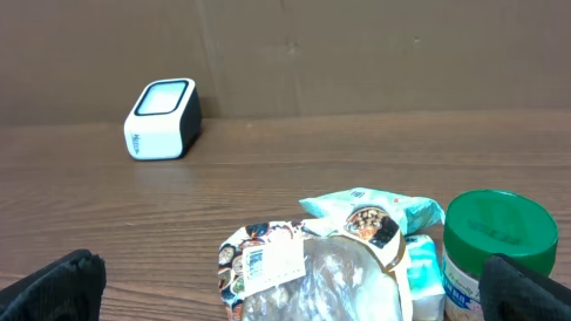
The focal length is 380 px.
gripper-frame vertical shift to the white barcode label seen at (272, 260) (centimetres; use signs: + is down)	13.0
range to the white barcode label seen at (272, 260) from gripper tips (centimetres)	19.4
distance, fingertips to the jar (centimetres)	19.6
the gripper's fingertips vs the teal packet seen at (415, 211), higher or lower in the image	lower
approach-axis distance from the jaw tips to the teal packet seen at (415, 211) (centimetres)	18.6
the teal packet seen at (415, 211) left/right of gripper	right
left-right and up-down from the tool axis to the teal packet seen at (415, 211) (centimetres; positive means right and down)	[9.5, 11.9]
